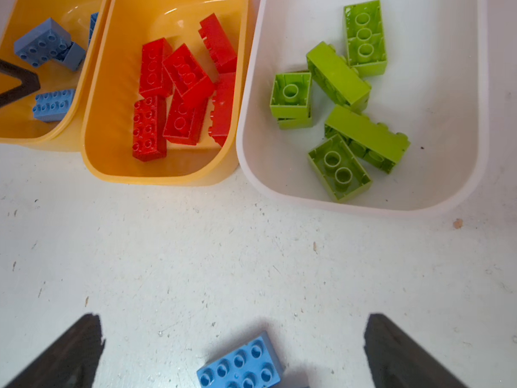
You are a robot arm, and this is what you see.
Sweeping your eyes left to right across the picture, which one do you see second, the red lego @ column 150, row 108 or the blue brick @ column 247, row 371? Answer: the blue brick
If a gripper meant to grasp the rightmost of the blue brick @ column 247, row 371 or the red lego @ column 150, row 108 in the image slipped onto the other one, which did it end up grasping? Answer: the red lego
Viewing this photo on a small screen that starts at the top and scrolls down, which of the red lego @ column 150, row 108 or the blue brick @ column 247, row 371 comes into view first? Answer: the red lego
